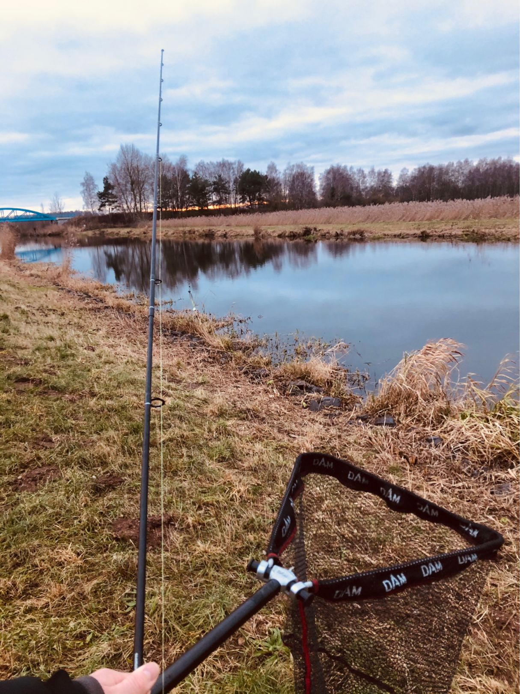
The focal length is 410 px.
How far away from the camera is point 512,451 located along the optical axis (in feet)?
11.3

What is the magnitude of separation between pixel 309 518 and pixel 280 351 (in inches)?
231

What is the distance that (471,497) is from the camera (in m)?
2.98

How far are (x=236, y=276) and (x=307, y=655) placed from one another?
1563cm

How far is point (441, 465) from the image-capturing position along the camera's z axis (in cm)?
342

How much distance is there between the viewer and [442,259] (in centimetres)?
1541

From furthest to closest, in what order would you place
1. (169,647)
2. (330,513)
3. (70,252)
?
1. (70,252)
2. (330,513)
3. (169,647)

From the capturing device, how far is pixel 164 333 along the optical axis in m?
8.61

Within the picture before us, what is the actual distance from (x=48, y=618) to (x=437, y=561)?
185cm

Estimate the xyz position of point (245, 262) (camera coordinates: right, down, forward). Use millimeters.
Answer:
(-667, -3974, 19359)

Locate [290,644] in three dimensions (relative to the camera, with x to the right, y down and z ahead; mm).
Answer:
(105, 1015, 1400)

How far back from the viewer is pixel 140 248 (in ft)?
97.1

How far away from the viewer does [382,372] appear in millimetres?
6504

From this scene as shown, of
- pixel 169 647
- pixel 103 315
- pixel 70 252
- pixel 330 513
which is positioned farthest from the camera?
pixel 70 252

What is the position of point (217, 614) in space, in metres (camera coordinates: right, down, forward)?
(-0.21, 1.32, 2.02)

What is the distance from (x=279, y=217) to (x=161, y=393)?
103ft

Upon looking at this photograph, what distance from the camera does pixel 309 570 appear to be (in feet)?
5.72

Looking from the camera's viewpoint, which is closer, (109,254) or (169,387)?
(169,387)

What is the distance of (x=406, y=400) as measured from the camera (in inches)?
175

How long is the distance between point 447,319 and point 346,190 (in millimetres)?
47967

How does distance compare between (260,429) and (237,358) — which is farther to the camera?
(237,358)

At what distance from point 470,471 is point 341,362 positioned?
370 centimetres
